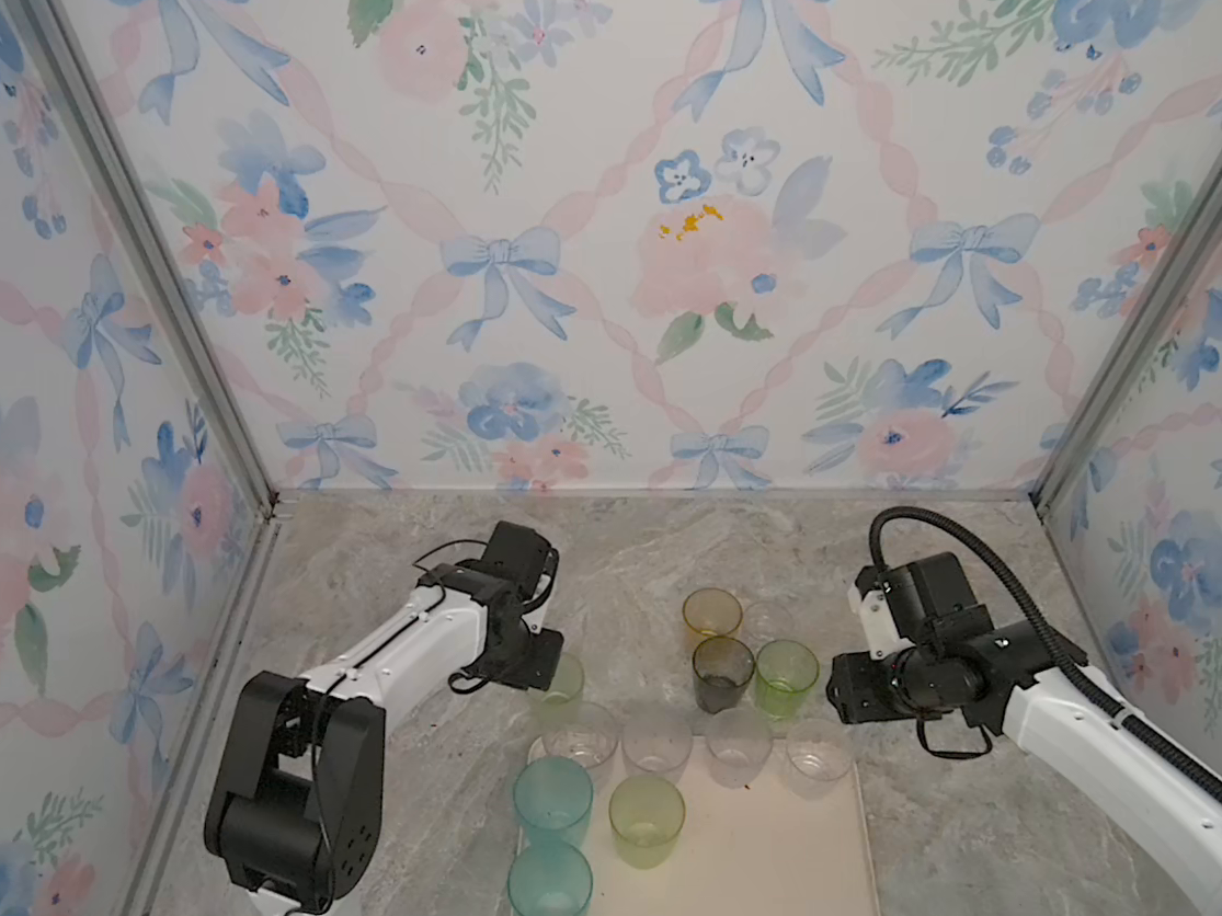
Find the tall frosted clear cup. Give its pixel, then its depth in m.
(658, 737), 0.936 m
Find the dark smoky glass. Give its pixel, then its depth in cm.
(723, 665), 100.8 cm
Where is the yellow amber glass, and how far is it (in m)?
(711, 611), 1.025 m
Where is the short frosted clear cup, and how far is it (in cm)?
(739, 745), 97.1 cm
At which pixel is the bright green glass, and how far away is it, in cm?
(780, 672), 104.4 cm
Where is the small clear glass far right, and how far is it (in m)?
(817, 753), 0.947 m
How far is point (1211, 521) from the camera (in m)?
0.947
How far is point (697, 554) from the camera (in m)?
1.178
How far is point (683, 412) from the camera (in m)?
1.180
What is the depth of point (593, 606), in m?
1.117
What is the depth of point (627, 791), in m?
0.835
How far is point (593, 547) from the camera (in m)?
1.190
